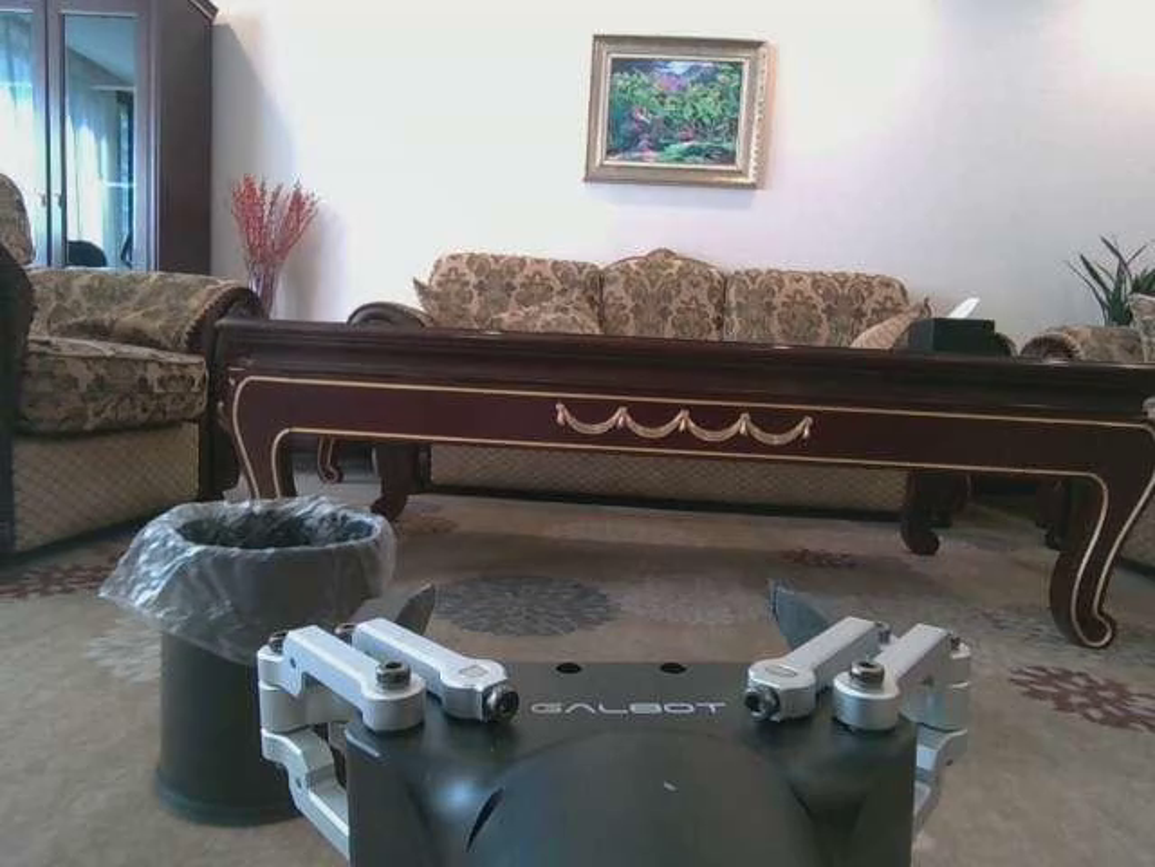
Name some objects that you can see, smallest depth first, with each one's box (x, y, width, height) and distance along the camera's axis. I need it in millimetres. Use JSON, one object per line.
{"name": "black trash can", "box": [101, 497, 294, 328], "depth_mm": 631}
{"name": "clear plastic bag", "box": [99, 497, 296, 168], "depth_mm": 632}
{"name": "dark wooden coffee table", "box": [217, 320, 938, 327], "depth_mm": 1218}
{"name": "floral cushion", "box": [18, 334, 190, 100], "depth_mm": 1374}
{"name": "floral sofa", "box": [0, 175, 260, 381], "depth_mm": 1457}
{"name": "floral cushion", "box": [29, 269, 231, 83], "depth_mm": 1861}
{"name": "floral sofa", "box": [1021, 296, 134, 273], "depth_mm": 2008}
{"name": "floral cushion", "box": [850, 300, 83, 50], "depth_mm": 2533}
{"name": "floral cushion", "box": [493, 305, 108, 29], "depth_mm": 2823}
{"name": "floral cushion", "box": [724, 269, 186, 78], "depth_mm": 2922}
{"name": "floral cushion", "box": [603, 249, 122, 91], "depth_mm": 2997}
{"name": "floral sofa", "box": [350, 249, 579, 264], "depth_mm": 2997}
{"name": "dark wooden cabinet", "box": [0, 0, 217, 273], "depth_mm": 2999}
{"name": "floral cushion", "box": [415, 253, 184, 76], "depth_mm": 3013}
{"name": "green potted plant", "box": [1068, 237, 87, 90], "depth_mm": 3034}
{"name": "framed painting", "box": [585, 34, 184, 154], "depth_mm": 3208}
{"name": "red dried flower", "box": [231, 175, 88, 134], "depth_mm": 3227}

